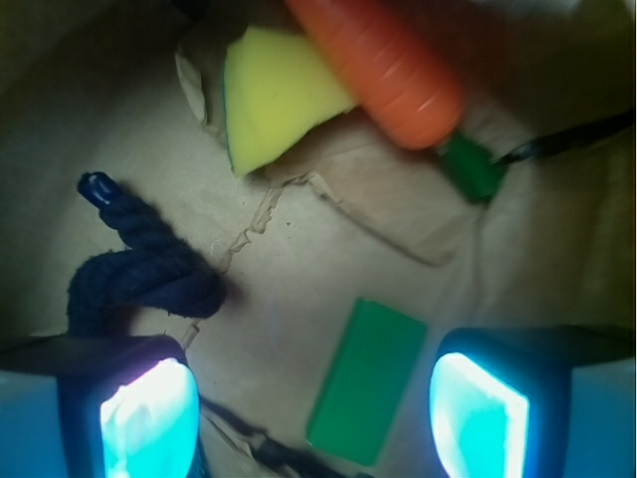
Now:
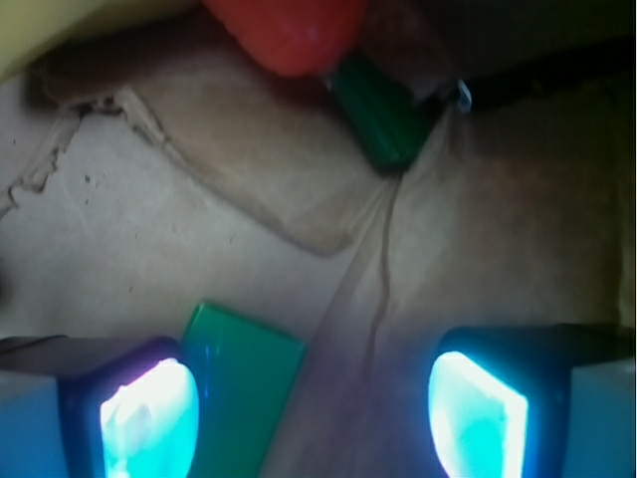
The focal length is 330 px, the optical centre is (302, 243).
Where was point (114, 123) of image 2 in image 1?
[301, 189]
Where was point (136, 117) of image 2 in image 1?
[322, 188]
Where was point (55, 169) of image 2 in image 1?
[270, 219]
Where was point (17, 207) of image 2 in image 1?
[250, 242]
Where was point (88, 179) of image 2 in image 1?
[288, 224]
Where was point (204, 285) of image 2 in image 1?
[359, 286]
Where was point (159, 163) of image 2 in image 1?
[329, 212]
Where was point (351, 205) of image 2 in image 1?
[454, 233]
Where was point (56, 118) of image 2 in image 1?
[270, 188]
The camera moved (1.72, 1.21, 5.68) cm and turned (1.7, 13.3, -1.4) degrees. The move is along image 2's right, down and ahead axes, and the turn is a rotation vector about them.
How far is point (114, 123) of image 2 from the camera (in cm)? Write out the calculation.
In image 1: (301, 189)
Lens distortion: too large to triangulate
Depth by eye ≈ 8.6 cm
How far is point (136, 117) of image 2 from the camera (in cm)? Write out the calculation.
In image 1: (322, 188)
Lens distortion: small
With the camera's turn undone = (322, 188) rotated by (-1.7, -13.3, 1.4) degrees = (246, 197)
Parallax in x = 246 - 136 = 110 px
Pixels from centre = 246 - 302 = -56 px
Depth = (focal length · move right - pixels from centre · move ahead) / parallax = (330 · 1.72 - (-56) · 5.68) / 110 = (567.6 - (-318.08)) / 110 = 885.68 / 110 = 8.1 cm
